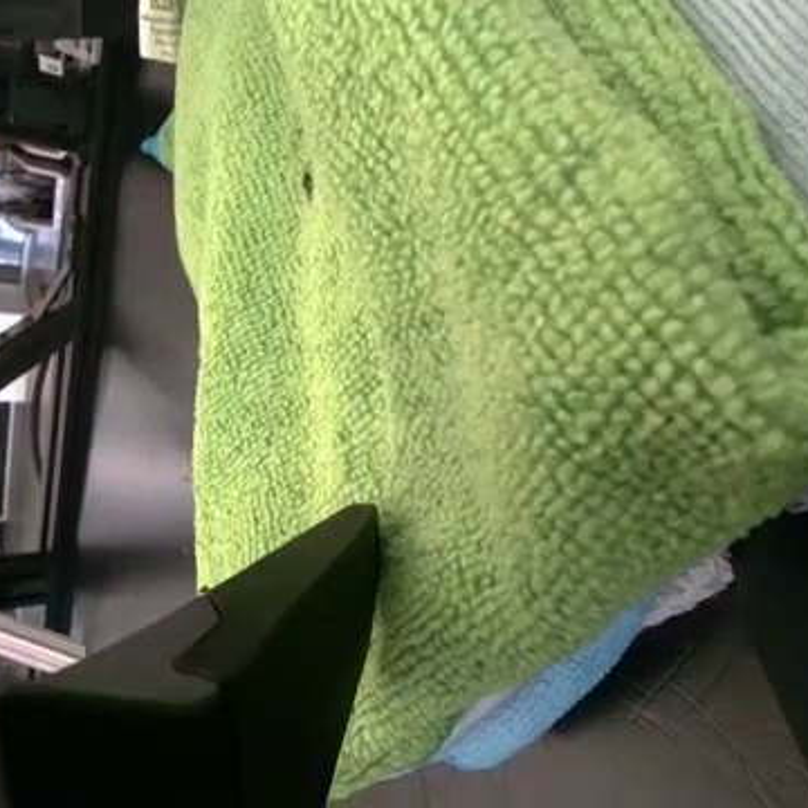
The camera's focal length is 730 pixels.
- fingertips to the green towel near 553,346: 1.6 inches
